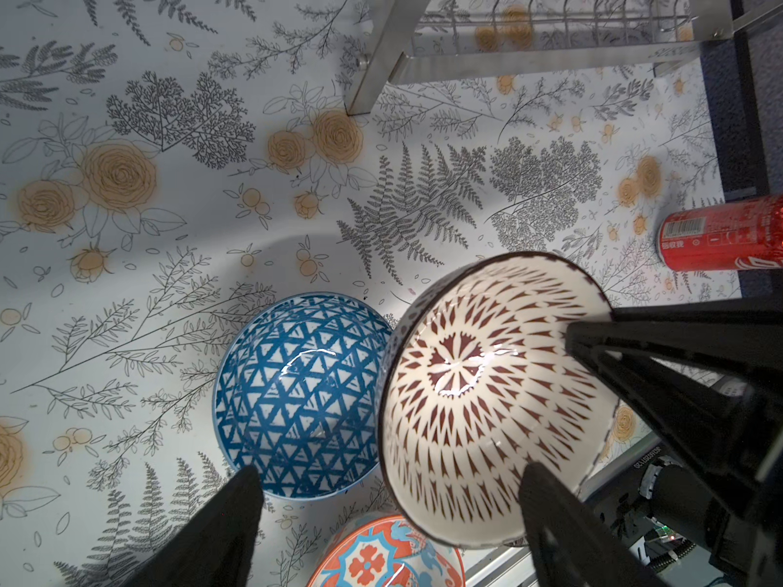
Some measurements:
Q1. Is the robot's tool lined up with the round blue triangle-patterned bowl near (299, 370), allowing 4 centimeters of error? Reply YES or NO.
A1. NO

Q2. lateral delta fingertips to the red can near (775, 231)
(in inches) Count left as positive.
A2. -13.5

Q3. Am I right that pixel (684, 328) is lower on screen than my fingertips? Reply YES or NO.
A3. NO

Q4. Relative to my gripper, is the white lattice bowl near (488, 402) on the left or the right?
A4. right

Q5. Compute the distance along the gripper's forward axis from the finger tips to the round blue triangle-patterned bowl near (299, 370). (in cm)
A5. 12.9

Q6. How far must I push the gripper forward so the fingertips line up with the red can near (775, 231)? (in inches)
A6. 8.6

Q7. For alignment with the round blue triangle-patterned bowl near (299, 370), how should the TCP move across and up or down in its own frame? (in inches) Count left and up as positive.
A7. [2.5, -2.7]

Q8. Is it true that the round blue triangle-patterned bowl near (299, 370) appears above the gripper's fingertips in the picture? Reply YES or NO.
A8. YES

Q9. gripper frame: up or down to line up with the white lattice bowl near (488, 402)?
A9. down

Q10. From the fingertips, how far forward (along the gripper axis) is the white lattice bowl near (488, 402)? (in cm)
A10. 6.8

